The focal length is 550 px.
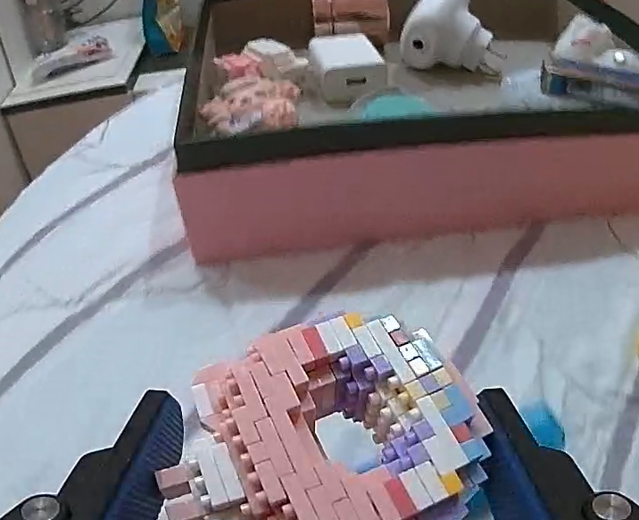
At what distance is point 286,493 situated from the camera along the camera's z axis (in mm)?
88

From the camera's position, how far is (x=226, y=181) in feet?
0.670

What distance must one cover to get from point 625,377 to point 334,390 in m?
0.129

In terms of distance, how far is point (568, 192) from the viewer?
0.229 meters

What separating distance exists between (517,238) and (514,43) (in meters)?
0.229

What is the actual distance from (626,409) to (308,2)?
0.335 metres

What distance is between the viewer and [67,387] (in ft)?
0.593

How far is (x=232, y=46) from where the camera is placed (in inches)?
14.75

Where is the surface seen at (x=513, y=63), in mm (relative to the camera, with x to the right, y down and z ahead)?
(138, -139, 358)

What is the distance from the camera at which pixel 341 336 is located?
0.111 m

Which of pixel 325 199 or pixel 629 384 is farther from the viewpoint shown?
pixel 325 199

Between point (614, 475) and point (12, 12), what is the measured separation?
1.343m

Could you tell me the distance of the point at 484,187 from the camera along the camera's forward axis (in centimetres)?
22.2

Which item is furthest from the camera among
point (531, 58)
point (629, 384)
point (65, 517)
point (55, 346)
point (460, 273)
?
point (531, 58)

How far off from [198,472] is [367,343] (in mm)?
42

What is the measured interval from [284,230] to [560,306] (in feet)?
0.378

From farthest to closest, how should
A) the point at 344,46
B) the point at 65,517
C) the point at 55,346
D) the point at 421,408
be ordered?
the point at 344,46 → the point at 55,346 → the point at 421,408 → the point at 65,517

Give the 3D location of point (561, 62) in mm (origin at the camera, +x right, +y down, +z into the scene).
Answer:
(125, -102, 253)

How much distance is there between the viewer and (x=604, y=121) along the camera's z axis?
0.676 feet

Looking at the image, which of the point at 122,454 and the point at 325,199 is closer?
the point at 122,454

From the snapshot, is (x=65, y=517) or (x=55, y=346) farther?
(x=55, y=346)

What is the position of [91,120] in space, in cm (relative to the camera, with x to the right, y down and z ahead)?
(-47.1, -28.8, 104.6)

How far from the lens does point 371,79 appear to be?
31.4cm
